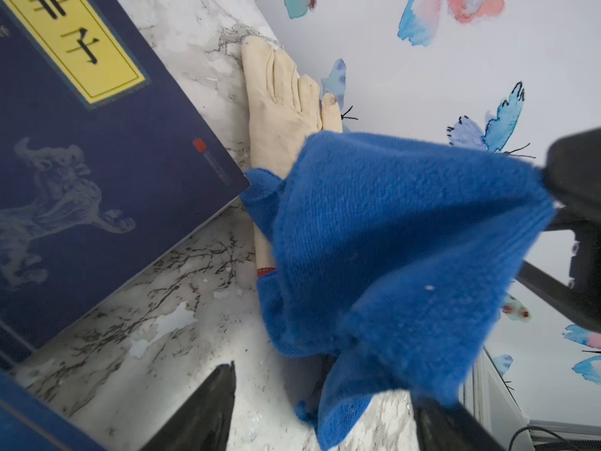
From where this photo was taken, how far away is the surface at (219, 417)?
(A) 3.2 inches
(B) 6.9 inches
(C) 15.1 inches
A
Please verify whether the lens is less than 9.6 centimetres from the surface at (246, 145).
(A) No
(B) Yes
A
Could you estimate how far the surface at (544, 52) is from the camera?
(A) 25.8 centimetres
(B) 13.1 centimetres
A
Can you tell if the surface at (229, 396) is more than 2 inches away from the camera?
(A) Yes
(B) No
A
